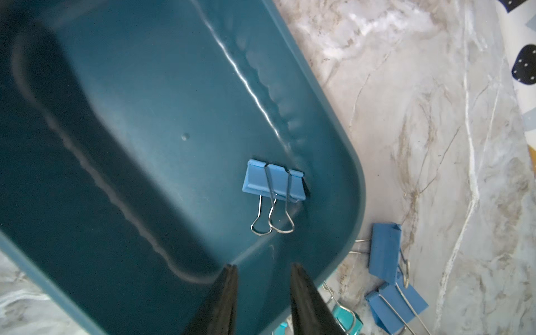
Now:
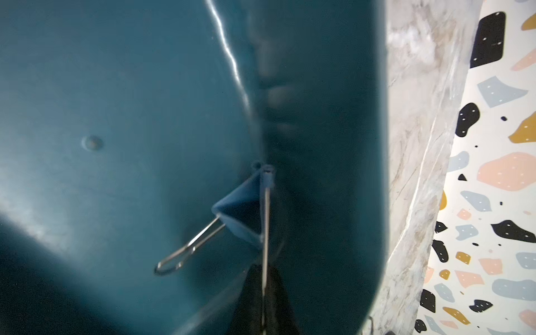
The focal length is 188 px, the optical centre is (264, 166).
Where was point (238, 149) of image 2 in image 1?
[258, 130]
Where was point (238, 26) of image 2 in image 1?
[244, 61]
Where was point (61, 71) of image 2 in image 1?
[172, 106]
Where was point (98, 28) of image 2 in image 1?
[184, 85]
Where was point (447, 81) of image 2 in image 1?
[466, 36]
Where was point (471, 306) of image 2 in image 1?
out of view
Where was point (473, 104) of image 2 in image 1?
[531, 45]
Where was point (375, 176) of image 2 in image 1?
[322, 107]
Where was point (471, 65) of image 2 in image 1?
[507, 10]
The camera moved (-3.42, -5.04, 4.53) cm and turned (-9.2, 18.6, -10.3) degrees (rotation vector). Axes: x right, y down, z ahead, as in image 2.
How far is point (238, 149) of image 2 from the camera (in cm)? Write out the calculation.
Same point in image 1: (258, 130)
Lens distortion: small
Without the rotation = (258, 130) rotated by (9.2, -18.6, 10.3) degrees = (203, 88)
Parallax in y = 88 - 149 = -61 px
Pixels from centre = 88 - 166 = -78 px
Depth = (focal length * move down - pixels from centre * move ahead) / parallax = (188 * (-5.04) - (-78) * 4.53) / (-61) = (-947.52 - (-353.34)) / (-61) = -594.18 / (-61) = 9.7 cm
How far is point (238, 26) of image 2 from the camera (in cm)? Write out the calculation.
Same point in image 1: (244, 61)
Lens distortion: small, but non-square pixels can throw off triangulation
Estimated depth: about 8.1 cm
